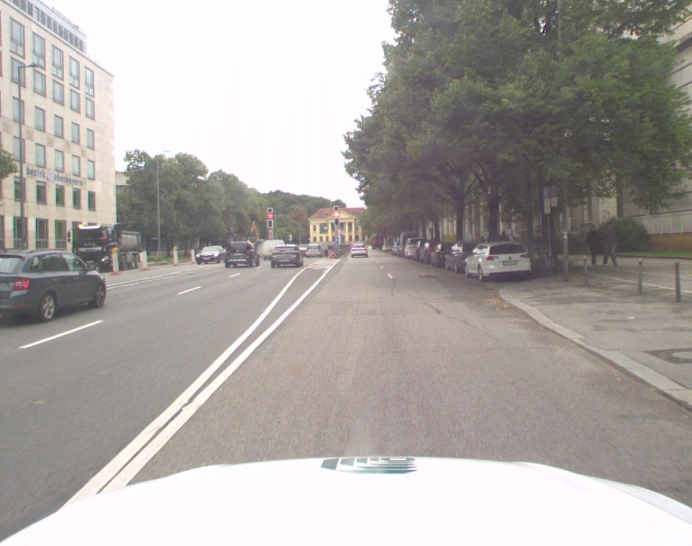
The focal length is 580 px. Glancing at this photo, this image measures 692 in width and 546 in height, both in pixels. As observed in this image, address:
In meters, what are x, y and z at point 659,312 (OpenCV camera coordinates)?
(5.59, 0.70, 10.18)

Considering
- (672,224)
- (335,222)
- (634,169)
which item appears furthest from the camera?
(335,222)

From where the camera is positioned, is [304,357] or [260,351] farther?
[260,351]

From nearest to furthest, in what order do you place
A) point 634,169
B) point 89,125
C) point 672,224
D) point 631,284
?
point 631,284, point 634,169, point 672,224, point 89,125

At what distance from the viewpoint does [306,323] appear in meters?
10.8

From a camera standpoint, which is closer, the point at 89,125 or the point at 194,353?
the point at 194,353

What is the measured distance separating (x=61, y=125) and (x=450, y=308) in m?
49.1

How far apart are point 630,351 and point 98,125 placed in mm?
60475

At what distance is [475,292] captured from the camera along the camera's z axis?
16.8 metres

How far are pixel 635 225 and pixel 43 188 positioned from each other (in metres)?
45.1

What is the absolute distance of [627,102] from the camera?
16564 mm

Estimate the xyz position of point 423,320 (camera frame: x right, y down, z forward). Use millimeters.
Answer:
(1475, 882, 11068)

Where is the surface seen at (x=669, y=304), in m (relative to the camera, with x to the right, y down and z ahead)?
(6.23, 0.60, 11.00)

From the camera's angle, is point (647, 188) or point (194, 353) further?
point (647, 188)

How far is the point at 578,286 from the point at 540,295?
2.41 metres

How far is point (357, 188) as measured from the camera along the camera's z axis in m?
41.2

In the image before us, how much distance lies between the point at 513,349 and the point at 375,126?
14.9m

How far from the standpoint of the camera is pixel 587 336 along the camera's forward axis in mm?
8446

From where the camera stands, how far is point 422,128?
18102 millimetres

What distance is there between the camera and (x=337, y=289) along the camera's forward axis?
717 inches

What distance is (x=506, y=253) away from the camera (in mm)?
20380

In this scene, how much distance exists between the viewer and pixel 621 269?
20.8m

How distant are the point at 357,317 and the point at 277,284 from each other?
9.86 meters
